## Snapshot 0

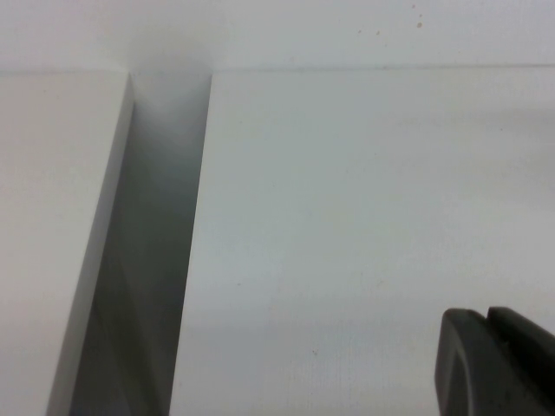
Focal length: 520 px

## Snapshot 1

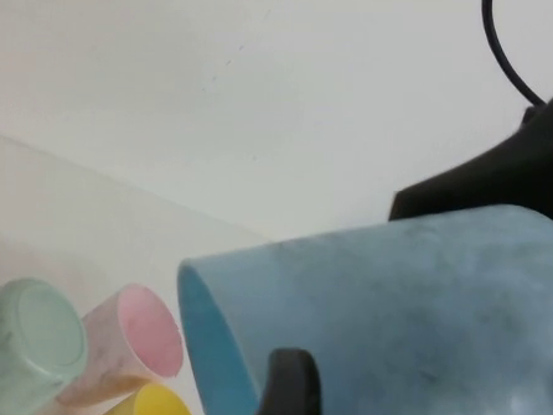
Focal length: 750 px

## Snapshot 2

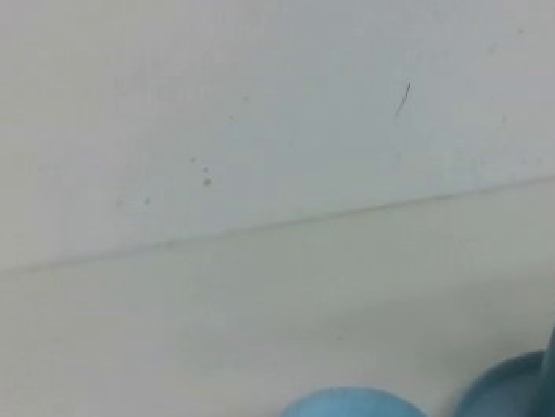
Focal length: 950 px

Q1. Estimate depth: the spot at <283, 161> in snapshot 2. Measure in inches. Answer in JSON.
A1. {"answer_in": 26.7}

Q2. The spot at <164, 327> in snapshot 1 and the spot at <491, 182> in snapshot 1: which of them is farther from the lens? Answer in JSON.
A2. {"answer": "spot at <164, 327> in snapshot 1"}

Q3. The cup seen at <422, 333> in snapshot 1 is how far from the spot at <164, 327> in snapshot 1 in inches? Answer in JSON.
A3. {"answer_in": 18.7}

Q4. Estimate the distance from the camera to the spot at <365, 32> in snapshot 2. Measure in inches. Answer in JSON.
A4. {"answer_in": 25.4}

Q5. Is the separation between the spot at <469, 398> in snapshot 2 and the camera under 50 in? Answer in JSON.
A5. {"answer": true}

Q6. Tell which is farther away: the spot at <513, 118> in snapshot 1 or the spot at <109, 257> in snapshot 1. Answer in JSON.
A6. {"answer": "spot at <513, 118> in snapshot 1"}

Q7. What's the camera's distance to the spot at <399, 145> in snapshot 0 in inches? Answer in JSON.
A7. {"answer_in": 18.4}

